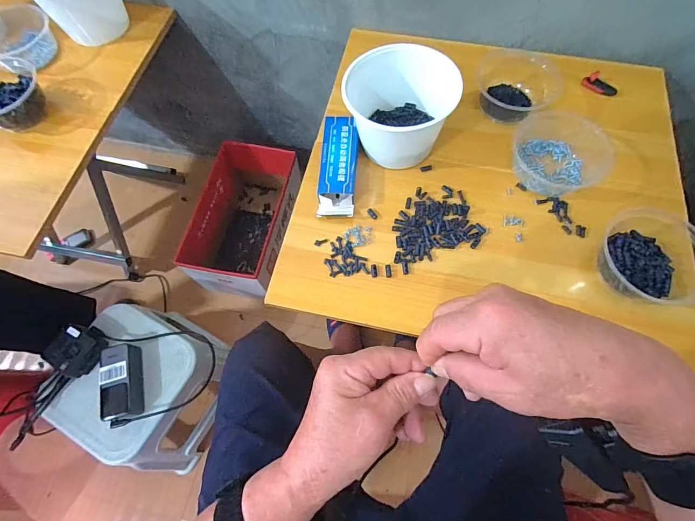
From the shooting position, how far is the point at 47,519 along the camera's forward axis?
879 millimetres

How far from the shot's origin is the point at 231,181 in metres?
1.059

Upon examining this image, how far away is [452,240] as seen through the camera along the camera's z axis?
535 mm

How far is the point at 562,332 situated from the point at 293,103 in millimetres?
916

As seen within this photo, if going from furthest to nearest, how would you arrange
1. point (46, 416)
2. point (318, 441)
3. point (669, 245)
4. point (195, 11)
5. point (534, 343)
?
point (195, 11), point (46, 416), point (669, 245), point (318, 441), point (534, 343)

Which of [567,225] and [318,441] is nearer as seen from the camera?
[318,441]

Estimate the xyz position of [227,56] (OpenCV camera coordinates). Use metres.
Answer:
(-0.289, -0.496, 0.873)

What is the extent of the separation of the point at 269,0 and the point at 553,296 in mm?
745

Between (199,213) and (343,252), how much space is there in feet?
1.846

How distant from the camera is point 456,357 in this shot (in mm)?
241

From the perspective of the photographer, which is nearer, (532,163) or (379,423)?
(379,423)

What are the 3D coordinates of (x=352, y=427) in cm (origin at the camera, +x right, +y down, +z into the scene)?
(0.4, 11.0, 23.8)

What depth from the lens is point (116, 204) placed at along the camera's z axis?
1.257m

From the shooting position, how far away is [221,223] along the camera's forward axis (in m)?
1.034

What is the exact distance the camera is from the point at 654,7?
0.593 m

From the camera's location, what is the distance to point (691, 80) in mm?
665

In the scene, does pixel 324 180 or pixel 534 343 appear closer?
pixel 534 343

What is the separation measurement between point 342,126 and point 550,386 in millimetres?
504

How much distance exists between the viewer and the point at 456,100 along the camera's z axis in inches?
19.87

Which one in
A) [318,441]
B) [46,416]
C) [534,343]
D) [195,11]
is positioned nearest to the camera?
[534,343]

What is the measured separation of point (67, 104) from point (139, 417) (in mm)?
610

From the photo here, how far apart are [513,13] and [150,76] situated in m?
0.928

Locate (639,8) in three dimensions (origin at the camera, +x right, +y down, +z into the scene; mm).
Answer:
(487, -421, 599)
